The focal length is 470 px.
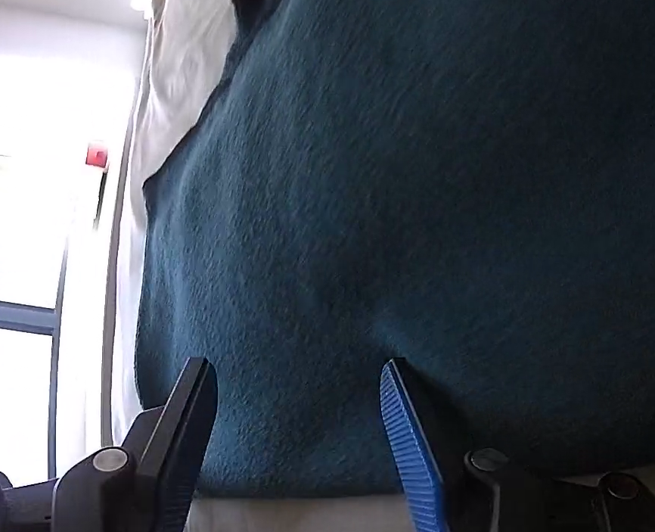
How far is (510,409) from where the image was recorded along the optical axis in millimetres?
95

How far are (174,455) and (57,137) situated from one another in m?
2.674

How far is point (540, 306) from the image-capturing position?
0.091m

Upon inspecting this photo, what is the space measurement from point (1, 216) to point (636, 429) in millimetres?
2967

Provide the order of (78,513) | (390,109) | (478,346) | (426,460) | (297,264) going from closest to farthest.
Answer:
(78,513) → (426,460) → (478,346) → (390,109) → (297,264)

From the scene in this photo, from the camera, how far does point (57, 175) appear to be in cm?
234.9

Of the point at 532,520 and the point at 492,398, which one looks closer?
the point at 532,520

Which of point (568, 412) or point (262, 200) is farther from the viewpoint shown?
point (262, 200)

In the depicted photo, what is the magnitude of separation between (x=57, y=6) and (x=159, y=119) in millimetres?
2085

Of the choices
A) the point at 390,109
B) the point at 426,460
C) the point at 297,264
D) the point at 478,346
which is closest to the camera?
the point at 426,460

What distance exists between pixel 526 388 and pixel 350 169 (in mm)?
83

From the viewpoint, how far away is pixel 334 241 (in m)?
0.149

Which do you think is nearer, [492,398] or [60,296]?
[492,398]

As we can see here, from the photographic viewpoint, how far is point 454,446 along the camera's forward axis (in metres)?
0.084

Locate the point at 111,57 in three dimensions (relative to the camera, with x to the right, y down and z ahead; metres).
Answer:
(-1.034, -1.001, 1.945)

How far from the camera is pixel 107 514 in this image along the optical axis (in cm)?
6.3

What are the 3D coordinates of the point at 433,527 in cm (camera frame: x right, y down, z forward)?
(1.9, 4.6, 7.3)

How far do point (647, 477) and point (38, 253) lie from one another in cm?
288.0

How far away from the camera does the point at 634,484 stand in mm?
66

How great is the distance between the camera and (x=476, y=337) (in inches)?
4.05

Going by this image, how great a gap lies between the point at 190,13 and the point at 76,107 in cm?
199.1

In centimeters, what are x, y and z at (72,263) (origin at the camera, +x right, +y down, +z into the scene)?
(-143.0, -0.3, 238.6)

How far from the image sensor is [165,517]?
7.0 centimetres
